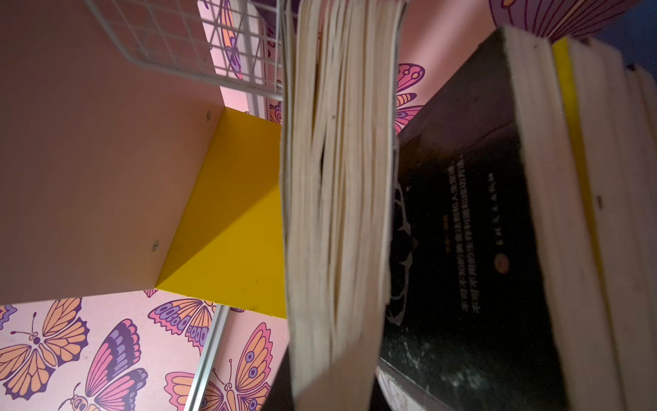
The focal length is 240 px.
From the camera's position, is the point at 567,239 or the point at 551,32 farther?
the point at 551,32

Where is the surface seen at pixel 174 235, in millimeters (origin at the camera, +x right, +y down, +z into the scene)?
(-153, 28, 236)

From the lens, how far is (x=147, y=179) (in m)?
0.169

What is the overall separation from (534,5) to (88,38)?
0.333 metres

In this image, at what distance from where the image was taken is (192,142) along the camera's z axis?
0.224 meters

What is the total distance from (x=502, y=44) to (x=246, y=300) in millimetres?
253

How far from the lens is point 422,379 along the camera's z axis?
0.078 m

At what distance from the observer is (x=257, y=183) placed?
26.9 centimetres

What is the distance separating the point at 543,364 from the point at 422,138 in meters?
0.112

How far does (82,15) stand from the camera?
9.5cm

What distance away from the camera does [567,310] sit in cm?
7.0

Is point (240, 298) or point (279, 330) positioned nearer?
point (240, 298)

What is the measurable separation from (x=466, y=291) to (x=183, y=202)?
0.247 m

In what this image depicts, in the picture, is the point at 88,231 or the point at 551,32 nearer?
the point at 88,231

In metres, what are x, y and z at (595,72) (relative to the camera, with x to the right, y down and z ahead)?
(0.102, -0.048, 0.092)

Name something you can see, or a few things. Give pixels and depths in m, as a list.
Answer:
- black book (467, 230): 0.104 m

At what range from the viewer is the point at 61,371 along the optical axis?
0.506m

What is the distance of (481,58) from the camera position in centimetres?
10.5
